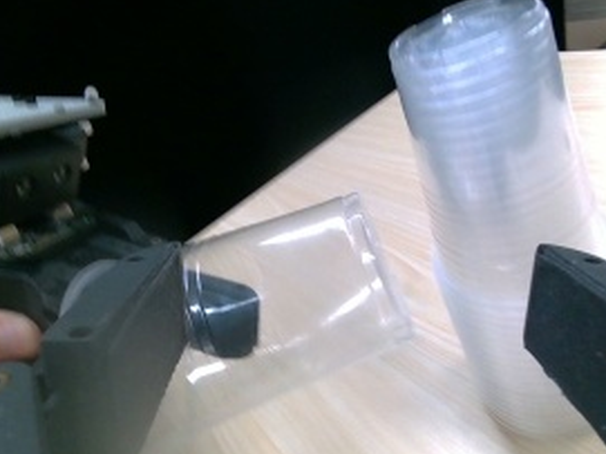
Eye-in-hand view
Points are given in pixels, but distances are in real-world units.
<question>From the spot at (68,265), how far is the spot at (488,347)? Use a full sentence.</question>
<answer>The actual distance between the spot at (68,265) and the spot at (488,347) is close to 18.2 centimetres.</answer>
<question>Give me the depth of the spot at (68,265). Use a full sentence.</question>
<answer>From where the picture was taken, the spot at (68,265) is about 21.1 centimetres away.</answer>
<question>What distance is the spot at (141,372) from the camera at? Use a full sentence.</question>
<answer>The camera is separated from the spot at (141,372) by 7.7 centimetres.</answer>
